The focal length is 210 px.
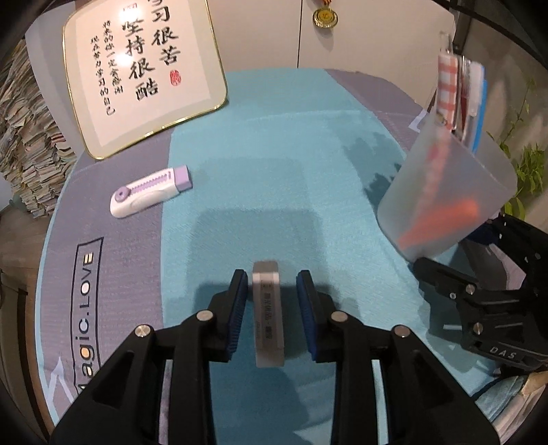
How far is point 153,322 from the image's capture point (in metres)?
0.107

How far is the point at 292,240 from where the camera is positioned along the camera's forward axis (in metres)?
0.140

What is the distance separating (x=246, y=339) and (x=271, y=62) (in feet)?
1.929

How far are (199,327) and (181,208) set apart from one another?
10.6cm

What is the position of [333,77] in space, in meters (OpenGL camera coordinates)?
(0.102, 0.258, -0.294)

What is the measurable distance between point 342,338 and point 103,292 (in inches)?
6.34

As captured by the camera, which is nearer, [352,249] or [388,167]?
[352,249]

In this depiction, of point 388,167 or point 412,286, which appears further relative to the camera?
point 388,167

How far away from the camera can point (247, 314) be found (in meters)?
0.115

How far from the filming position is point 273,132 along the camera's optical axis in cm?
19.8

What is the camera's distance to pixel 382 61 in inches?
16.61

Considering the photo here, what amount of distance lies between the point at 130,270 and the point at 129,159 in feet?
0.430

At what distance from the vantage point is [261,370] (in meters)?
0.097

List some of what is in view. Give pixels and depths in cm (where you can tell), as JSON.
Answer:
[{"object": "gold medal", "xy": [324, 17]}, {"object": "pale grey block eraser", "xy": [269, 318], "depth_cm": 10.4}, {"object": "gold-rimmed calligraphy board", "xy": [144, 75], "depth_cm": 15.8}, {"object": "teal woven cloth", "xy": [274, 164], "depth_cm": 17.5}, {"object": "grey-purple printed table mat", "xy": [113, 274], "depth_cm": 12.1}]

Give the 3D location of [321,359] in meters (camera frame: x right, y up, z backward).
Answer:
(0.017, -0.051, -0.065)

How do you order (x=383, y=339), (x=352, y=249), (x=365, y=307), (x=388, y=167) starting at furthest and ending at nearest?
(x=388, y=167) → (x=352, y=249) → (x=365, y=307) → (x=383, y=339)

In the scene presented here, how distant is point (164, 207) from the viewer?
0.152 meters

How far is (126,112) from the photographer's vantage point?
0.558 ft
